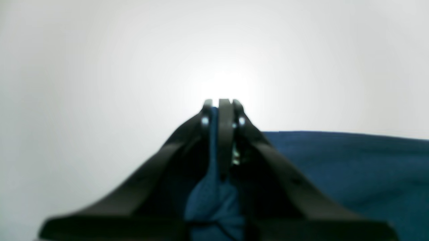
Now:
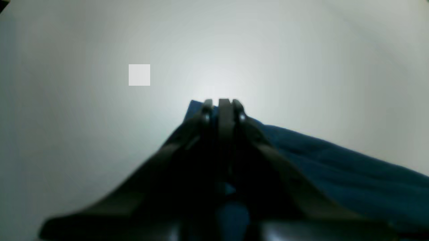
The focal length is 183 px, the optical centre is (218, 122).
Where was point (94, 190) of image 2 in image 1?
out of view
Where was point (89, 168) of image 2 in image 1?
out of view
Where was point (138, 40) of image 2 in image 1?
[61, 119]
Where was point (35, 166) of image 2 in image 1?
out of view
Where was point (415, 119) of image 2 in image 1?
out of view
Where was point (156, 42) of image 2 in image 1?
[89, 119]
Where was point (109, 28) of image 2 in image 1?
[16, 102]
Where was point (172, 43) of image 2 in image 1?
[116, 116]
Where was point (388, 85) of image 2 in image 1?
out of view
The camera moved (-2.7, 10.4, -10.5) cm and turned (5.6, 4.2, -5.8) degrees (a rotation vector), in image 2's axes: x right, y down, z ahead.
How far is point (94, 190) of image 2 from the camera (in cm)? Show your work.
In image 1: out of view, so can't triangulate
Depth ≈ 15.3 cm
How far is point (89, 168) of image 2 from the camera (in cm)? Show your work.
In image 1: out of view, so can't triangulate
Depth ≈ 16.1 cm
